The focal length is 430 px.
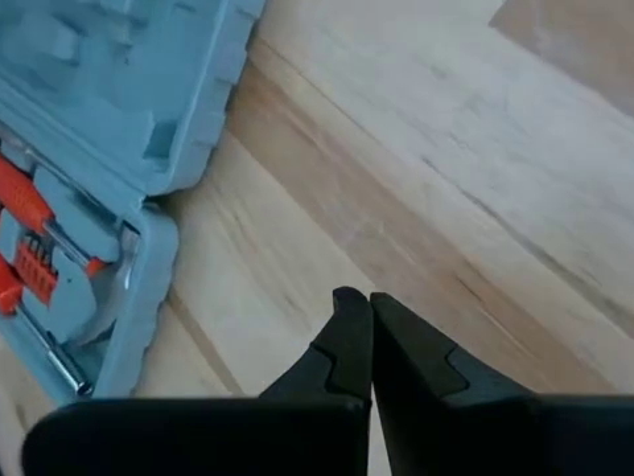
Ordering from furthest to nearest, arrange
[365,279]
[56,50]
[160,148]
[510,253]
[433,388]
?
[56,50], [160,148], [365,279], [510,253], [433,388]

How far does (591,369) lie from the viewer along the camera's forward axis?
0.387 feet

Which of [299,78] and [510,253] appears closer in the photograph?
[510,253]

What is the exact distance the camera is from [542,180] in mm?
123

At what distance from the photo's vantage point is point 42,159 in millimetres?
235

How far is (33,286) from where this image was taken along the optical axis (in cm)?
24.6

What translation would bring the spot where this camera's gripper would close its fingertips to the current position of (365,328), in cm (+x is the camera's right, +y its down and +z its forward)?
(-0.5, -0.2, -2.8)

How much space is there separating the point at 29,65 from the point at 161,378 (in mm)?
190

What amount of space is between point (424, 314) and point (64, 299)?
0.19 metres

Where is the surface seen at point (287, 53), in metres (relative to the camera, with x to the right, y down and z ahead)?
(-0.012, -0.073, 0.171)

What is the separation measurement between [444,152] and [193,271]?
0.13m

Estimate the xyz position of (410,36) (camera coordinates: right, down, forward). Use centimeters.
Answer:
(3.2, -6.8, 14.4)

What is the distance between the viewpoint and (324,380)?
6.2 cm

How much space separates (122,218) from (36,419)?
0.610ft

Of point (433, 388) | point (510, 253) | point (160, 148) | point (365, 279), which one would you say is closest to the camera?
point (433, 388)

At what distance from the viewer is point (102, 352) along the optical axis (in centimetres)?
22.1

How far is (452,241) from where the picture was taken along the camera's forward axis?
13.8 centimetres

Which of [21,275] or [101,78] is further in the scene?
[21,275]

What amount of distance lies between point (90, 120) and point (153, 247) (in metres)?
0.08

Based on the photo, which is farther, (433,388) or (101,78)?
(101,78)

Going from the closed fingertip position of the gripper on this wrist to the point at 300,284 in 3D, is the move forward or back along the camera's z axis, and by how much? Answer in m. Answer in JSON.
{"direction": "forward", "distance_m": 0.063}

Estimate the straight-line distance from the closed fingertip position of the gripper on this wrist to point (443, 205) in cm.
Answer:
5.0

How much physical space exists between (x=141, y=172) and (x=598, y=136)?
171mm

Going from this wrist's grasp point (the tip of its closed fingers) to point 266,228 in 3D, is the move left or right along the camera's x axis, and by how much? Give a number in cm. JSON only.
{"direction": "left", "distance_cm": 3.6}

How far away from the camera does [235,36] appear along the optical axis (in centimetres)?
16.6

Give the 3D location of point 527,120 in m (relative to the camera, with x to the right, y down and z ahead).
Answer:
(0.063, -0.035, 0.125)

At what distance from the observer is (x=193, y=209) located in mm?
202
